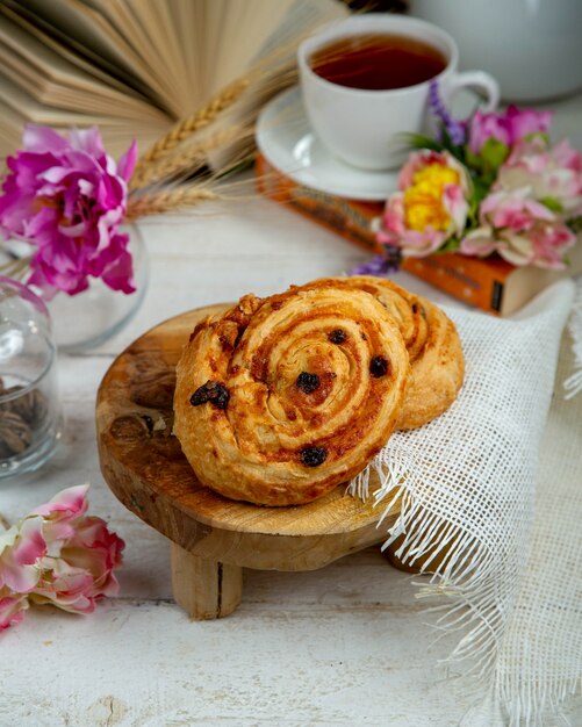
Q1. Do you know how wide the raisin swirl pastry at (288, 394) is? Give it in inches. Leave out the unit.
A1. 4.2

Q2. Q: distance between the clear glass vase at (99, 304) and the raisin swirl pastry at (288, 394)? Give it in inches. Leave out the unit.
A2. 9.2

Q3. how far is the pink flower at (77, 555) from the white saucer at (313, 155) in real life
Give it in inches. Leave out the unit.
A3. 12.9

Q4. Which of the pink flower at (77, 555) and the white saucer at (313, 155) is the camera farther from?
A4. white saucer

